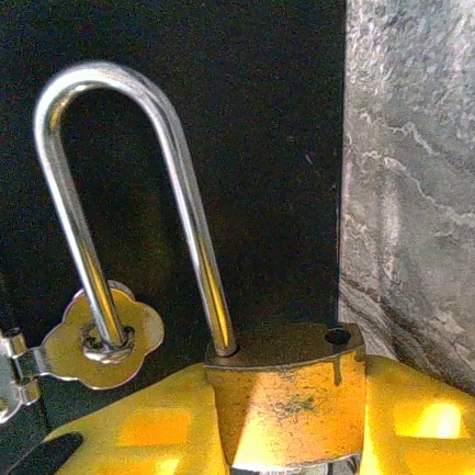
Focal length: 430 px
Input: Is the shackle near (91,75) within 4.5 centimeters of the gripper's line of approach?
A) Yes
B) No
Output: B)
